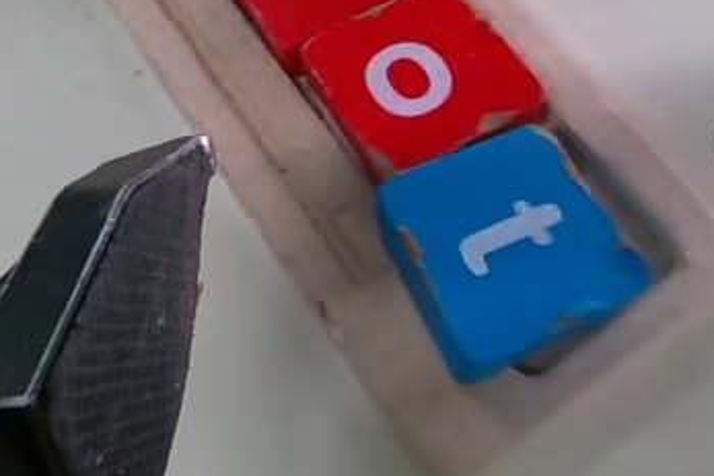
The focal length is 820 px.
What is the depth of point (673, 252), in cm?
12.7
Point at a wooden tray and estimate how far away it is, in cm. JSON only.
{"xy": [513, 433], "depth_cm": 11.5}
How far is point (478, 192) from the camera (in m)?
0.119
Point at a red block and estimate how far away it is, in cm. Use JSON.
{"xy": [418, 79], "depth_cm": 13.1}
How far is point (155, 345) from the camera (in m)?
0.078
